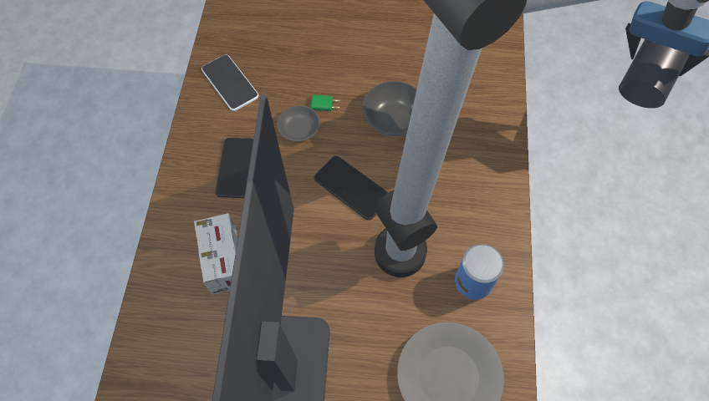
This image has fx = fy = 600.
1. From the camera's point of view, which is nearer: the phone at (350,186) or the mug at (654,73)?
the mug
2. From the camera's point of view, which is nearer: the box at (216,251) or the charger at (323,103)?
the box
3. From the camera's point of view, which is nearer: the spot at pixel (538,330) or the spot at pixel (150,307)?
the spot at pixel (150,307)
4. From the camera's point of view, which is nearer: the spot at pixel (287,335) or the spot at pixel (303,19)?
the spot at pixel (287,335)
